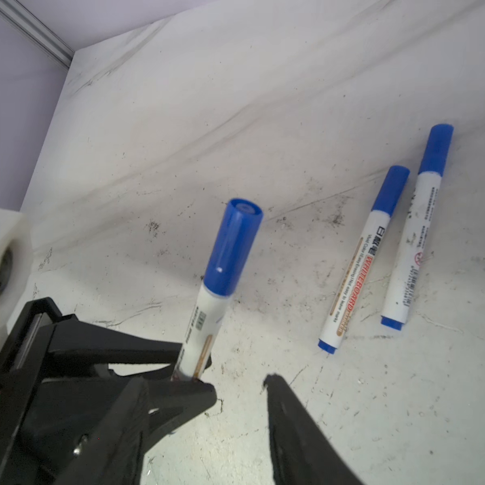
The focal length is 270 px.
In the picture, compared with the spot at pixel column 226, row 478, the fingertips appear higher.
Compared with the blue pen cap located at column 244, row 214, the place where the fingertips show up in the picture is lower.
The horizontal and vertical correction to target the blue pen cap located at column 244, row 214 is 0.016 m right and 0.051 m up.
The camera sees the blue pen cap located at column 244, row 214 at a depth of 0.095 m.
